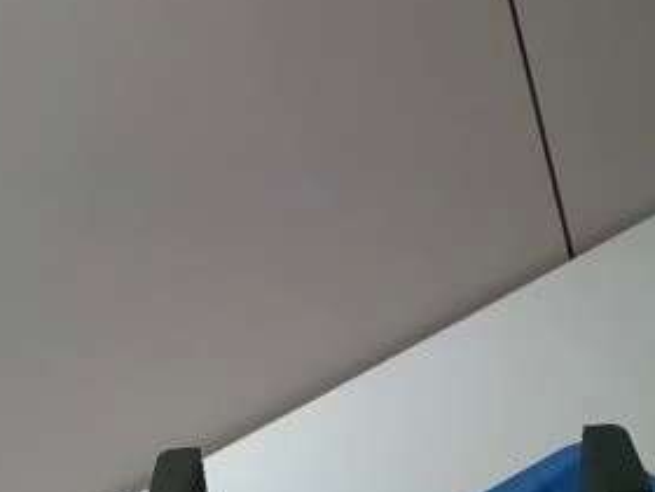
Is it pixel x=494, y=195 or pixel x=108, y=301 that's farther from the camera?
I think pixel x=494, y=195.
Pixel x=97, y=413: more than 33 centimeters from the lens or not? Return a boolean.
true
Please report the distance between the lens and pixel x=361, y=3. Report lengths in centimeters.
Roughly 55.2 centimeters from the viewpoint.
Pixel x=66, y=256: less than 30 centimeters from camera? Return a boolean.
false
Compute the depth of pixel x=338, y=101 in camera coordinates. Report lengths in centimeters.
Around 56.1 centimeters.
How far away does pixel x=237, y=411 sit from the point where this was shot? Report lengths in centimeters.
58.2 centimeters, roughly.
